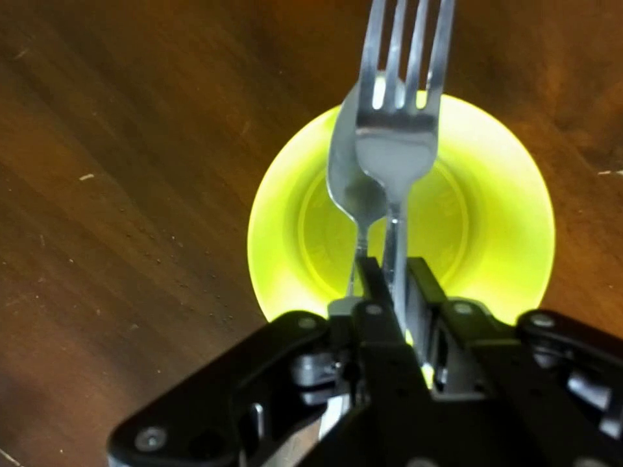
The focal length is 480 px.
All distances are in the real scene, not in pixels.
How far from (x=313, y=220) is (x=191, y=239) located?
6.1 centimetres

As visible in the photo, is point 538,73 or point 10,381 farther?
point 10,381

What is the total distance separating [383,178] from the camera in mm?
166

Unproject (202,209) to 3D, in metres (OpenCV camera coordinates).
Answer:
(-0.053, -0.012, 0.233)

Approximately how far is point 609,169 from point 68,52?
0.851ft

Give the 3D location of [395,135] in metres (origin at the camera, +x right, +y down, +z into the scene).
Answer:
(0.028, -0.033, 0.161)

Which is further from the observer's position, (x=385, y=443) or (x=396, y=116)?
(x=396, y=116)

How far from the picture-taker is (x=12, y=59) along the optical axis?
219 millimetres

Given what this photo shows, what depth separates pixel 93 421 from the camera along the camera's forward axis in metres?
0.256

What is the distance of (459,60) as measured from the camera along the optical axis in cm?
21.9

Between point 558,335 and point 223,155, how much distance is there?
164 millimetres

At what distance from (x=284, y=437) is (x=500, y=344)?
5.5cm

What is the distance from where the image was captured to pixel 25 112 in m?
0.224

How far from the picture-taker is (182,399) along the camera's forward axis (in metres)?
0.092

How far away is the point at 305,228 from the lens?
233 millimetres

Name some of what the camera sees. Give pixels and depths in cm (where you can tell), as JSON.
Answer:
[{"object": "spoon", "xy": [345, 176]}, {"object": "yellow bowl", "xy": [504, 175], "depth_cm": 19.7}, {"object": "fork", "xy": [398, 149], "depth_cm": 16.2}]

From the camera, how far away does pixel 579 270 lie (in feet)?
0.784
